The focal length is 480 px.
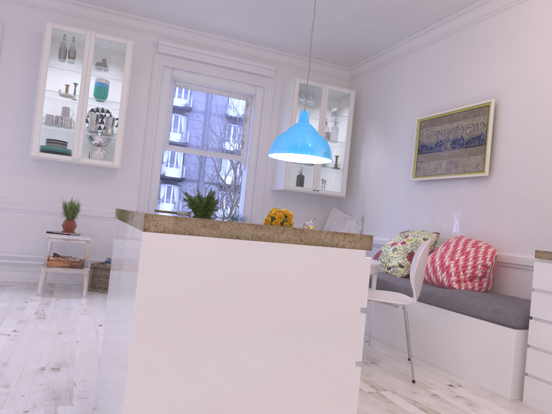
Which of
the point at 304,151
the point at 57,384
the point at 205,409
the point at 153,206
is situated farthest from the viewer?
the point at 153,206

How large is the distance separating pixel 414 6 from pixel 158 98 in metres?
2.83

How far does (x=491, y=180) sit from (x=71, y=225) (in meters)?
3.77

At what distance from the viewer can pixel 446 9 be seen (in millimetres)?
4357

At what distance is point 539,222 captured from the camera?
344 centimetres

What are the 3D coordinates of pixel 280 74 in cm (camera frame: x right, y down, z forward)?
(6, -163, 589)

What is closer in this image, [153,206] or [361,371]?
[361,371]

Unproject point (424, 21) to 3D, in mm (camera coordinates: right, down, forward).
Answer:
(1439, -1799, 4631)

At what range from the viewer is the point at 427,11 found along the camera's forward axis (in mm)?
4416

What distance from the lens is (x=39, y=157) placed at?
4.55 m

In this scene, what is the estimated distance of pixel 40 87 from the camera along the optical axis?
455 cm

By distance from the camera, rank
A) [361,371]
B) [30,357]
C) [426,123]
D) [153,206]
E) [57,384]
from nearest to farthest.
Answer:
[57,384]
[30,357]
[361,371]
[426,123]
[153,206]

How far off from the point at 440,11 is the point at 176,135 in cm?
307

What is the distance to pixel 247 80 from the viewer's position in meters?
5.73

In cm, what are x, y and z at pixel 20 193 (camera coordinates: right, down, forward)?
(-259, -13, 484)

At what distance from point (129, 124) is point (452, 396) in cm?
415

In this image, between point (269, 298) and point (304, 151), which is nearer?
point (269, 298)

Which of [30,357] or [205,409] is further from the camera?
[30,357]

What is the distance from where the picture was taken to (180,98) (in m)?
5.58

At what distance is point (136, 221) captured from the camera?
132 centimetres

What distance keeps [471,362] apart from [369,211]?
8.95 ft

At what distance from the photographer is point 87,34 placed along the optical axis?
185 inches

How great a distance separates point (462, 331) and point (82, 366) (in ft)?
7.40
